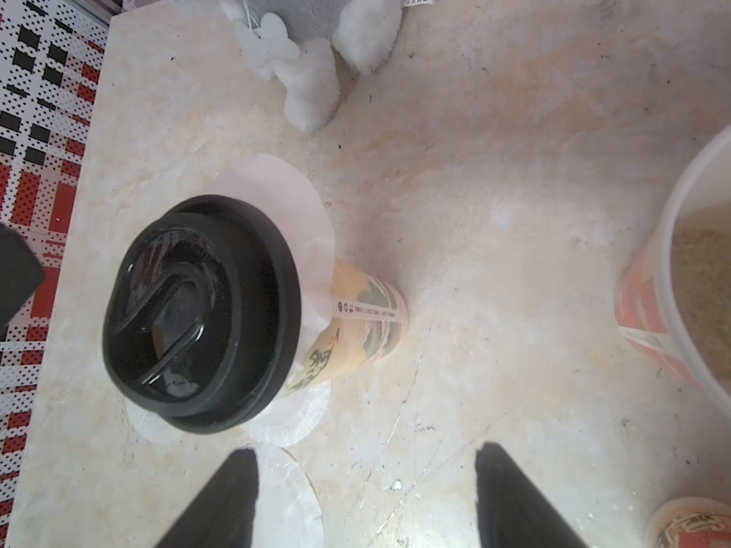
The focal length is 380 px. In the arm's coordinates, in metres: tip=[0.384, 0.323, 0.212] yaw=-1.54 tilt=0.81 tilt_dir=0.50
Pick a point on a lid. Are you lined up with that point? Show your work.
Lid: pixel (203, 311)
Spot straight below the gripper: (487, 405)
Error right in the image: about -0.068 m
Error up in the image: about 0.043 m
Image right, in the arm's axes = (cos(yaw), sin(yaw)) = (cos(-1.54), sin(-1.54)) = (0.031, -1.000)
Image up, in the arm's axes = (-sin(yaw), cos(yaw)) = (1.000, 0.031)
Move = error right * image right + error up * image up = -0.068 * (0.031, -1.000) + 0.043 * (1.000, 0.031) = (0.041, 0.069) m
Goal = tip + move = (0.384, 0.323) + (0.041, 0.069) = (0.425, 0.392) m
Distance to move = sqrt(0.041^2 + 0.069^2) = 0.080 m
Lined up (within 0.02 m)? 0.080 >= 0.02, so no
